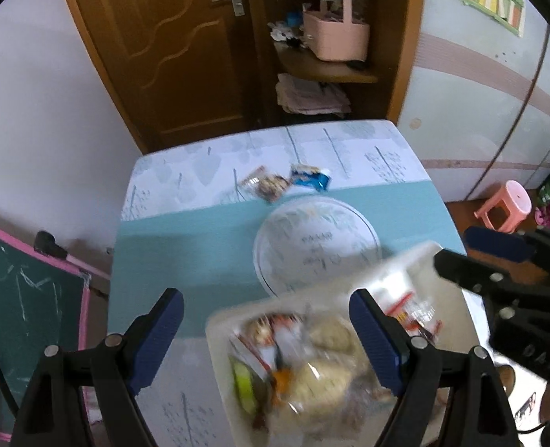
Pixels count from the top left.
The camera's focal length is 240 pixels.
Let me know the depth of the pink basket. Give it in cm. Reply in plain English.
The pink basket appears at a camera distance of 55.2 cm.
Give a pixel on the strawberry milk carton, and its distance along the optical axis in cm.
I can't find the strawberry milk carton in this picture.
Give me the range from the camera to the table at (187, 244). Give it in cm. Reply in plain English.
The table at (187, 244) is at a depth of 39.6 cm.
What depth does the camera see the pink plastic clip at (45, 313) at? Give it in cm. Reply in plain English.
No pink plastic clip in view, so I can't say.
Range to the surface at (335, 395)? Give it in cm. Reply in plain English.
The camera is separated from the surface at (335, 395) by 20.2 cm.
